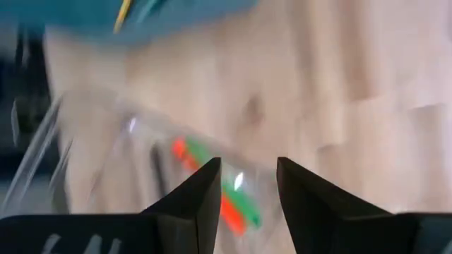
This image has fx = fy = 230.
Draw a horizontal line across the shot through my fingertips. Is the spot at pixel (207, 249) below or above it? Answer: below
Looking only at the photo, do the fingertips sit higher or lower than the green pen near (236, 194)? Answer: higher
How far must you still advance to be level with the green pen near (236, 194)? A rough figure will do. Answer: 15 centimetres
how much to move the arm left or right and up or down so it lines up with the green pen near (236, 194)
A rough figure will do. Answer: left 0 centimetres, then down 13 centimetres
